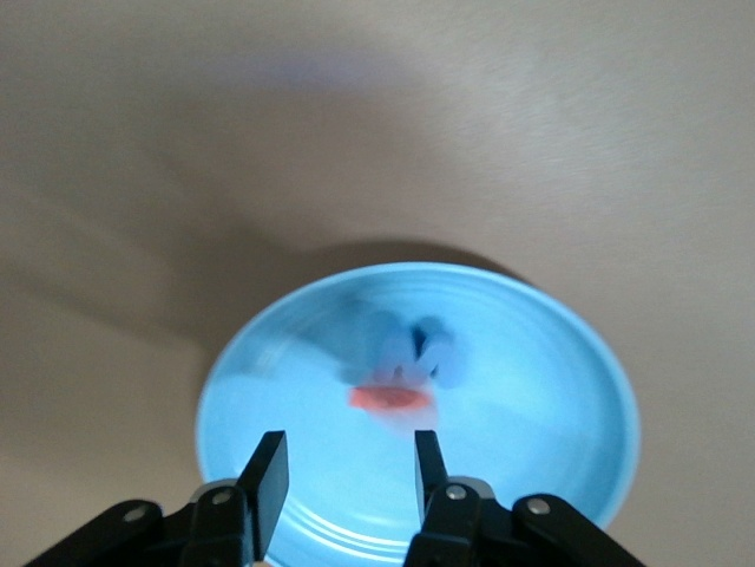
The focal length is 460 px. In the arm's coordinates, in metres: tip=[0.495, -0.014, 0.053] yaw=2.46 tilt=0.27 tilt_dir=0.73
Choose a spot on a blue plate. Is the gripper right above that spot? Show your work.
Blue plate: pixel (375, 353)
Spot straight below the gripper: (359, 374)
Gap right in the image ≈ 0.008 m
Gap up in the image ≈ 0.013 m
Image right, in the arm's axes = (cos(yaw), sin(yaw)) = (cos(2.46), sin(2.46)) = (-0.777, 0.630)
Image up, in the arm's axes = (-sin(yaw), cos(yaw)) = (-0.630, -0.777)
Move = gap right × image right + gap up × image up = 0.008 × (-0.777, 0.630) + 0.013 × (-0.630, -0.777) = (-0.014, -0.005) m
Target = tip + move = (0.495, -0.014) + (-0.014, -0.005) = (0.481, -0.019) m
Distance to move = √((-0.014)² + (-0.005)²) = 0.015 m
Lined up (within 0.02 m)? 0.015 < 0.02, so yes
